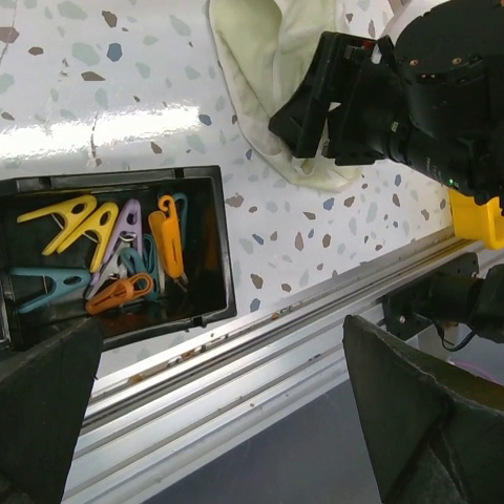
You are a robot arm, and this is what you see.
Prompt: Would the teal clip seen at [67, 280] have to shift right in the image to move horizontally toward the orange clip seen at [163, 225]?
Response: Yes.

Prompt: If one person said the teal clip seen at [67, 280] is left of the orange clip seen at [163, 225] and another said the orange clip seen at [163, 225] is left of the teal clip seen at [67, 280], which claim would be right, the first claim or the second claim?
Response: The first claim.

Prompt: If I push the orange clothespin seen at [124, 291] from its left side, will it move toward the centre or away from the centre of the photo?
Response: Toward the centre.

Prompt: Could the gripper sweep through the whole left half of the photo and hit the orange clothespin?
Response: Yes.

